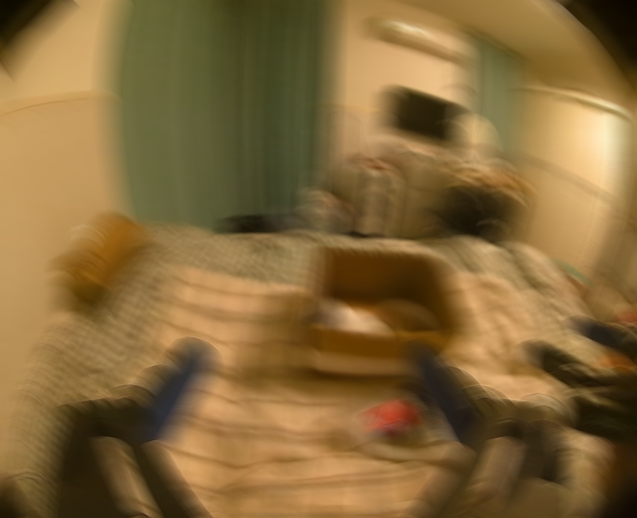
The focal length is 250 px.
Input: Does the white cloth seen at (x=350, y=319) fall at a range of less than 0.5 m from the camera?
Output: yep
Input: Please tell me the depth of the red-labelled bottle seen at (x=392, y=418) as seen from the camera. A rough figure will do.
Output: around 0.25 m
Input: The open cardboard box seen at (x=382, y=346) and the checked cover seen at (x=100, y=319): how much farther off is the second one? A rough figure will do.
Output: around 0.06 m
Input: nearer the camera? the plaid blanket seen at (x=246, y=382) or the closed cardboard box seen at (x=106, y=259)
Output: the plaid blanket
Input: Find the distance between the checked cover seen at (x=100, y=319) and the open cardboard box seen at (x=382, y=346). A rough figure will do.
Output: around 0.50 m
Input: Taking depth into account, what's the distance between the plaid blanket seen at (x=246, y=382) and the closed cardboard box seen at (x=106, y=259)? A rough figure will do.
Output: around 0.40 m
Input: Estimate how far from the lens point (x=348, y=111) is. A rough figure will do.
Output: around 1.86 m
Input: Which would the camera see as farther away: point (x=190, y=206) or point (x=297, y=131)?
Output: point (x=297, y=131)
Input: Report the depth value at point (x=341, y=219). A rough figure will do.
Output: around 2.15 m
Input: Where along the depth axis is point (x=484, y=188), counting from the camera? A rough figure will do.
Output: around 1.22 m
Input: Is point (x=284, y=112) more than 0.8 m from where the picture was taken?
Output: yep
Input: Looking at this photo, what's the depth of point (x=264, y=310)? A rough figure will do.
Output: around 0.44 m
